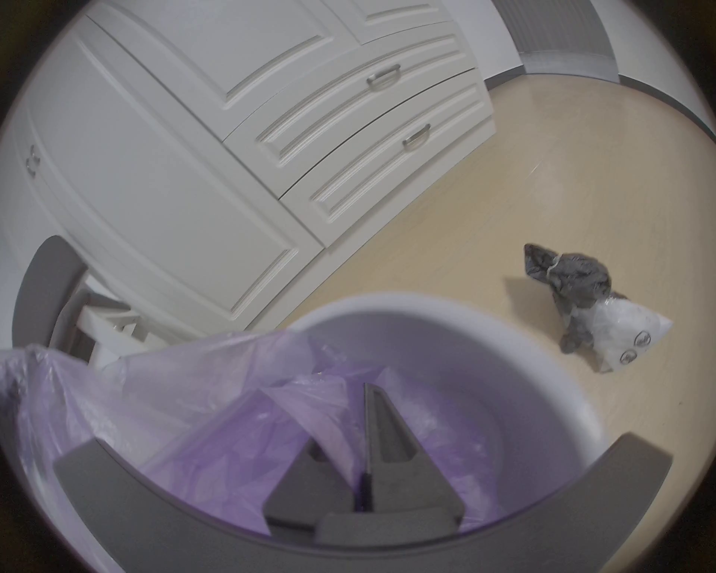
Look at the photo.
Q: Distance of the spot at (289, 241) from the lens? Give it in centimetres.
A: about 47.7 centimetres
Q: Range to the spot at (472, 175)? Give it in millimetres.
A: about 473 millimetres
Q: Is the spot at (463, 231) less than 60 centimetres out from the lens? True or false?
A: true
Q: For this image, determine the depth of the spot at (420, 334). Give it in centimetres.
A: about 9.3 centimetres
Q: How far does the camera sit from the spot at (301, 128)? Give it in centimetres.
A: about 33.9 centimetres
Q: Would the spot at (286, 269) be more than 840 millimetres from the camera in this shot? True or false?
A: false
